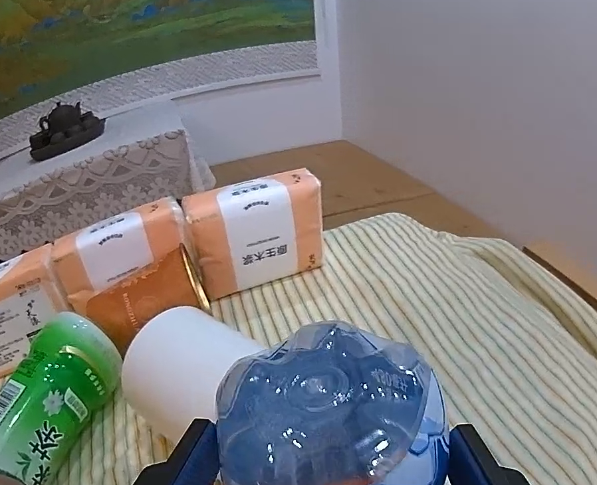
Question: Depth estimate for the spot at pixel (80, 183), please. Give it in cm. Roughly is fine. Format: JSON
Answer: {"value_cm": 87}

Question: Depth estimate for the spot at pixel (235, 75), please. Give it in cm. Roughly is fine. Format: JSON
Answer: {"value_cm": 156}

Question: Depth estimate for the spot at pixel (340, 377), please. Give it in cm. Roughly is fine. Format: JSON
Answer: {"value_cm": 10}

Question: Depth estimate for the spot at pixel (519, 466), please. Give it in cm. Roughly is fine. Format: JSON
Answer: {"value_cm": 17}

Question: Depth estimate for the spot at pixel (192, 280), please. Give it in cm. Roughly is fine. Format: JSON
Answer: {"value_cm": 27}

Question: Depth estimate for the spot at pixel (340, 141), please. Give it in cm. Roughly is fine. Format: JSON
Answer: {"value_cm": 183}

